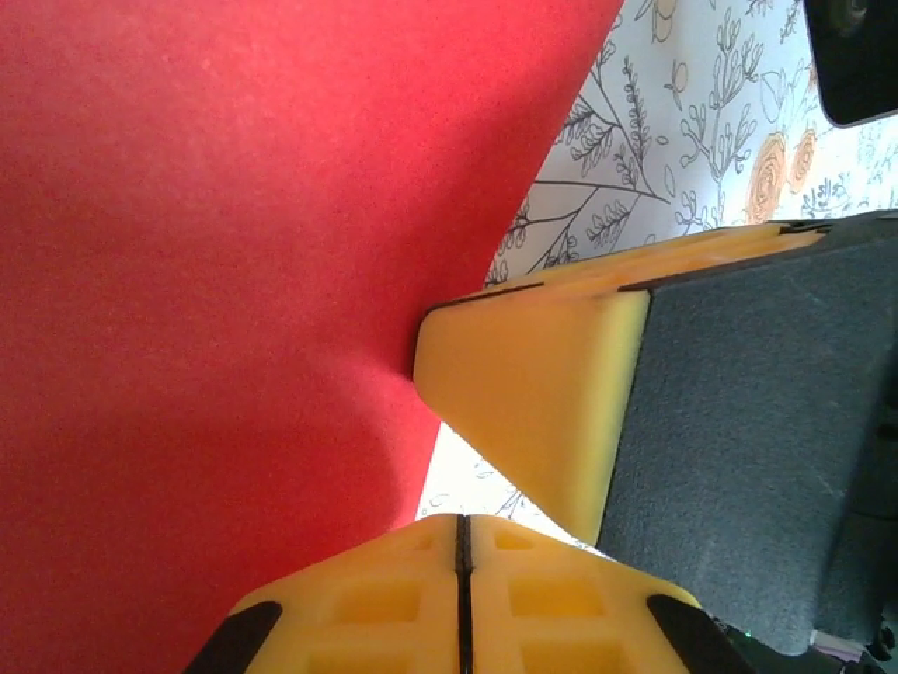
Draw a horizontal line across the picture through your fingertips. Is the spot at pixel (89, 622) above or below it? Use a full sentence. In the picture, the spot at pixel (89, 622) is below the fingertips.
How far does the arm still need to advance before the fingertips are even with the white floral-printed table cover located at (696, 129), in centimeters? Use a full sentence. The white floral-printed table cover located at (696, 129) lies ahead of the gripper tips, along the gripper axis, by 9.2 cm.
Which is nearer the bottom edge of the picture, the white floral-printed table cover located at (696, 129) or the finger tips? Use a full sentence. The finger tips are nearer the bottom of the picture than the white floral-printed table cover located at (696, 129).
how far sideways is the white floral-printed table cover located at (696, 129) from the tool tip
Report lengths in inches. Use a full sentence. The left-right offset of the white floral-printed table cover located at (696, 129) with respect to the end effector is 2.6 in right.
